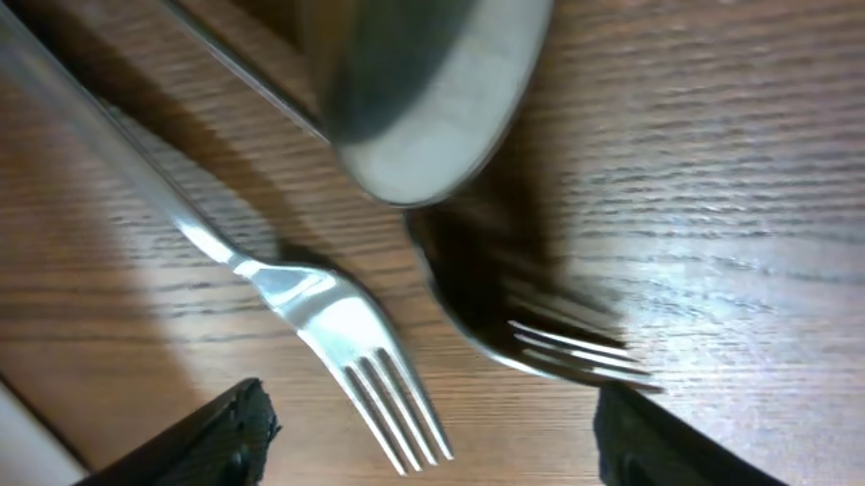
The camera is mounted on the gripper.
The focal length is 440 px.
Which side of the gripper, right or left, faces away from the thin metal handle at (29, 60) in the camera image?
Right.
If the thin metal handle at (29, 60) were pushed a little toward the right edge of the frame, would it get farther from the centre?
No.
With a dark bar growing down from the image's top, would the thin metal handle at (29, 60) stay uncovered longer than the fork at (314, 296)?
No.
